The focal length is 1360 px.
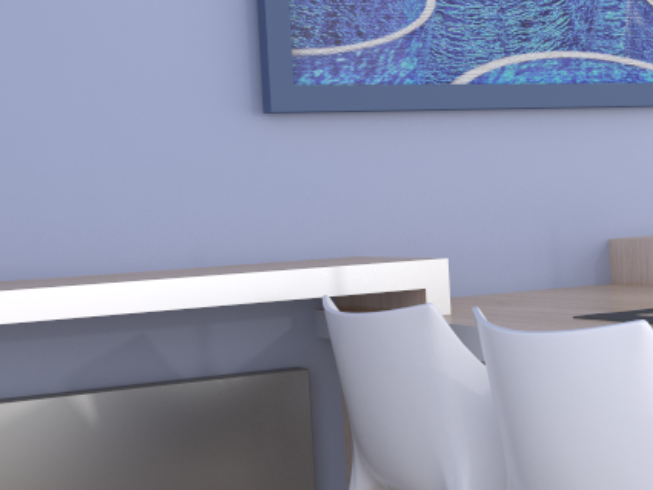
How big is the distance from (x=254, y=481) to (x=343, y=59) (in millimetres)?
1022

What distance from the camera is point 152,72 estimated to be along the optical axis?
3148 millimetres

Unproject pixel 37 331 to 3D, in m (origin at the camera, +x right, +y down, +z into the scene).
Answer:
(-0.64, 0.19, 3.04)

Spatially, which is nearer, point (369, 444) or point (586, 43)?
point (369, 444)

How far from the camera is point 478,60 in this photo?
3428 mm

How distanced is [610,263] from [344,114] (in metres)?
0.88

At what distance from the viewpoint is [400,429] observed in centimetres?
239

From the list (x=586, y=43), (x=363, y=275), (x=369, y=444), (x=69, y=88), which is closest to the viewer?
(x=369, y=444)

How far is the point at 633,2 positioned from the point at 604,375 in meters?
2.04

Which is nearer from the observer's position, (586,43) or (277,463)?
(277,463)

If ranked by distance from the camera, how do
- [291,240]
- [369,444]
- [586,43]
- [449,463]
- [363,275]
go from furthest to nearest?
[586,43] > [291,240] > [363,275] > [369,444] > [449,463]

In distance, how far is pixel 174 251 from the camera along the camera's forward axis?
3.17 metres

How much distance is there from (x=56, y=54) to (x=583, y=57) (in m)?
1.37

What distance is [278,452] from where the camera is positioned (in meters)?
3.19

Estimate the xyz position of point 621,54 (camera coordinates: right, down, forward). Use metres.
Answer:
(0.78, -0.51, 3.61)

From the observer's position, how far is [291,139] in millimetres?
3292

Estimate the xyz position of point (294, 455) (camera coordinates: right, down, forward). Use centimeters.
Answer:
(-8, 50, 321)

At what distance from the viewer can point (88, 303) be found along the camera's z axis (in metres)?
2.62

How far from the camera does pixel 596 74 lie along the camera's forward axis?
358 centimetres

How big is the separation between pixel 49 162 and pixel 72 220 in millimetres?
138

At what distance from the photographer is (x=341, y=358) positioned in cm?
252

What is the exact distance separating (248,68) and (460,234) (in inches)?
27.5

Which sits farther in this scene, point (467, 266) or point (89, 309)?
point (467, 266)
